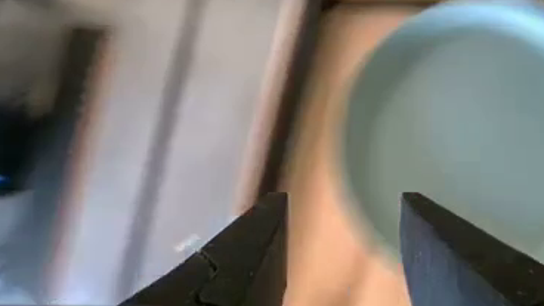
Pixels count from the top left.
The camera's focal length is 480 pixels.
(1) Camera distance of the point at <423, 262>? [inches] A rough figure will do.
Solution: 3 inches
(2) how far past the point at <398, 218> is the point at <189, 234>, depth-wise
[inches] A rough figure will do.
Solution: 57 inches
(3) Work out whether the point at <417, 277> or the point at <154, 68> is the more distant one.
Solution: the point at <154, 68>
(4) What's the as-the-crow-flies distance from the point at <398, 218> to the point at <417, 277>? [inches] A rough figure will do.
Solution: 10 inches
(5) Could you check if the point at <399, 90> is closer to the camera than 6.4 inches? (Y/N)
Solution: N
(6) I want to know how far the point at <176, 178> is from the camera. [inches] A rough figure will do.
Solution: 74 inches
